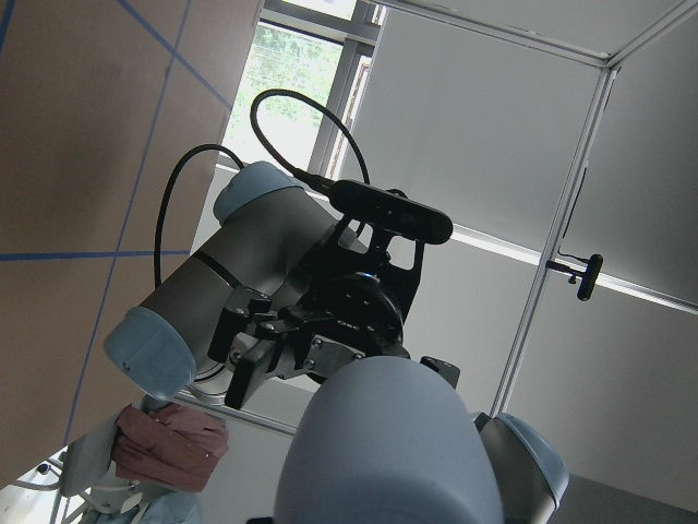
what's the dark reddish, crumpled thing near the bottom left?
it looks like a piece of cloth bundled around part of the robot.
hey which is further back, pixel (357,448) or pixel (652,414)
pixel (652,414)
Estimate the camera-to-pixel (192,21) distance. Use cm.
roughly 99.2 cm
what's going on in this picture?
it's a tilted view of a grey robot arm with black hardware attached, next to a brown surface marked with blue lines, with pale panels and a window behind it.
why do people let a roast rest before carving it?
resting helps the meat hold on to its juices when it's sliced.
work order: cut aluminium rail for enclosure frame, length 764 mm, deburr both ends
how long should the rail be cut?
764 mm
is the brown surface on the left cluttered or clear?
the part in view is clear, apart from the lines on it.
